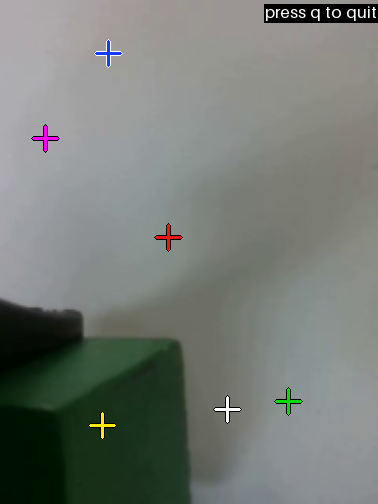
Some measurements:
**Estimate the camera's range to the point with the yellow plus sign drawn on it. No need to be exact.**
about 0.08 m

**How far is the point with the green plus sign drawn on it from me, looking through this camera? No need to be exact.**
about 0.12 m

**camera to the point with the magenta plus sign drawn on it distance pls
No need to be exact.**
about 0.14 m

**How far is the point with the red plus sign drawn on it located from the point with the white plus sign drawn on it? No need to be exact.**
about 0.05 m

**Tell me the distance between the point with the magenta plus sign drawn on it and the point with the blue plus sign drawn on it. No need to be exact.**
about 0.03 m

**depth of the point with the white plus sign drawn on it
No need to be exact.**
about 0.12 m

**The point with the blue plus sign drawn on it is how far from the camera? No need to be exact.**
about 0.13 m

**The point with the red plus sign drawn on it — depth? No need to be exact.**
about 0.13 m

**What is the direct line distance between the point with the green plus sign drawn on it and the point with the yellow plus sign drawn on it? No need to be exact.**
about 0.05 m

